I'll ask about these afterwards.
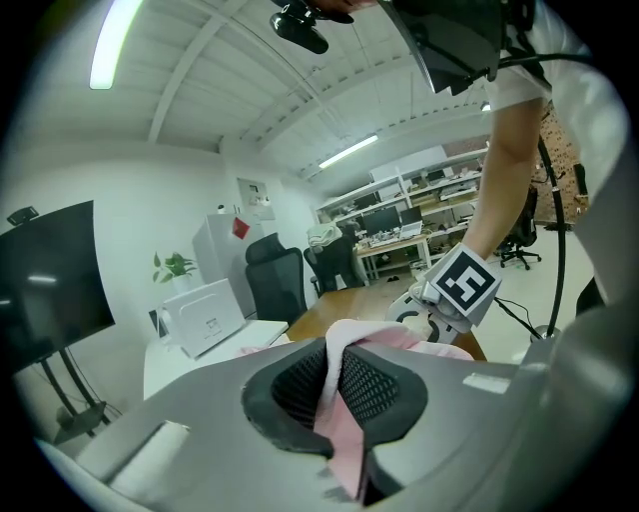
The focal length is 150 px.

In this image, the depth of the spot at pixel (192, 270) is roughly 118.2 centimetres.
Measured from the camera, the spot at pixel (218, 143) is 156.7 centimetres away.
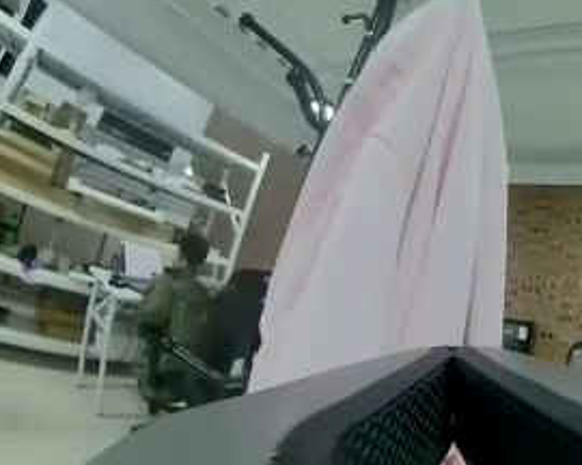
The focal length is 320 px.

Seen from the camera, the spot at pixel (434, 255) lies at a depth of 20.2 centimetres.
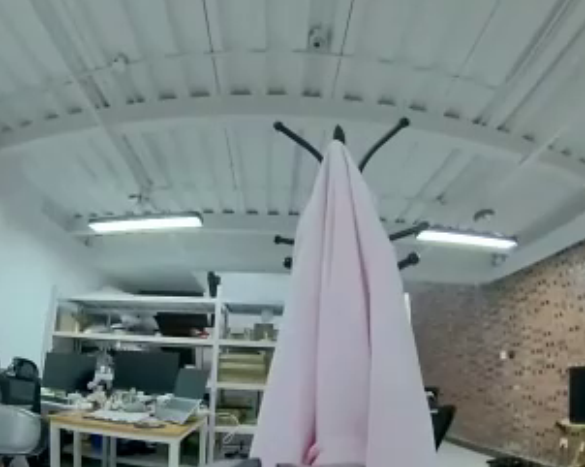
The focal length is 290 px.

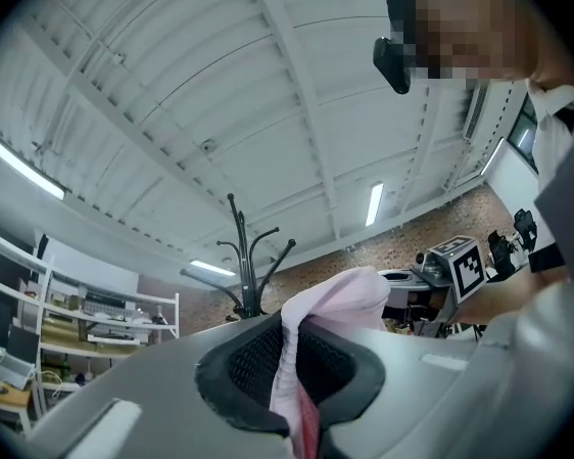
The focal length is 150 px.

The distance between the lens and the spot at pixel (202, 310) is 377.4 centimetres.
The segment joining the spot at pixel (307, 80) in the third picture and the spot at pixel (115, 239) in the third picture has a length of 316.0 centimetres.
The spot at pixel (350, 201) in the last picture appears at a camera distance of 270.0 centimetres.
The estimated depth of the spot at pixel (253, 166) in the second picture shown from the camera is 295.0 centimetres.
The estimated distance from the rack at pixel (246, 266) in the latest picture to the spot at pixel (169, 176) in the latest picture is 149.5 centimetres.
